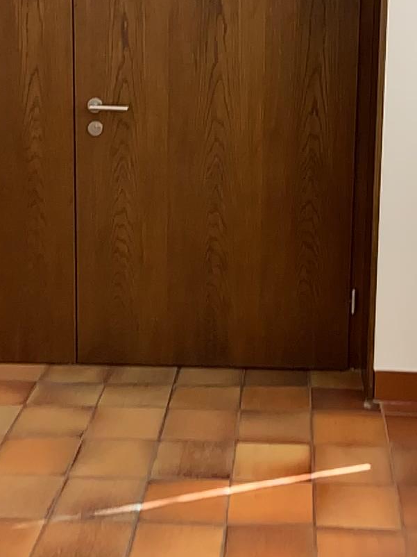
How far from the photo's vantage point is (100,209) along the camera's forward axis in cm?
417

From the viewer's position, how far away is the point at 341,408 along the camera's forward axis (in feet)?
12.9

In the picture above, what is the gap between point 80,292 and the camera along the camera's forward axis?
4.27 meters

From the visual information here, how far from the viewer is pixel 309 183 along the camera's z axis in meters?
4.09

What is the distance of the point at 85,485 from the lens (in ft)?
11.1

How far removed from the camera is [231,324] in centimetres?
428

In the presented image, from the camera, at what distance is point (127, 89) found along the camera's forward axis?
4.03 metres
